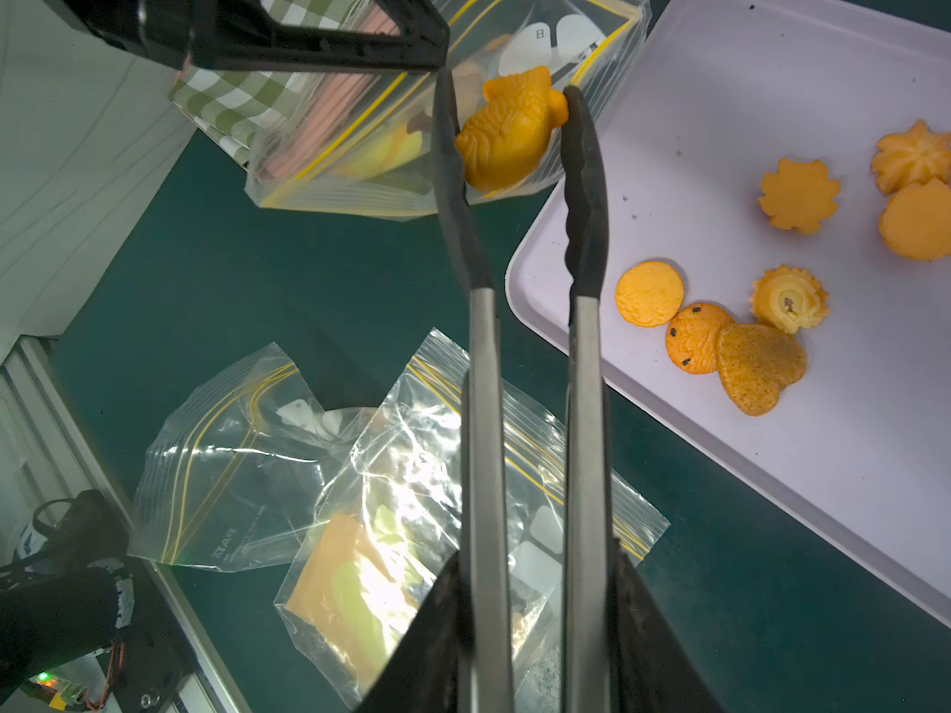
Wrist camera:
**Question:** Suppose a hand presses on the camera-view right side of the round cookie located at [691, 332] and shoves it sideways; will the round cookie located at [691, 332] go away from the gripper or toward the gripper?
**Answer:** toward the gripper

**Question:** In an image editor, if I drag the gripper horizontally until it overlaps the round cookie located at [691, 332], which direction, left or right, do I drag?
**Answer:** right

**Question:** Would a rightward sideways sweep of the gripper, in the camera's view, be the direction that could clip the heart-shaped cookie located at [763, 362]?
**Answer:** yes

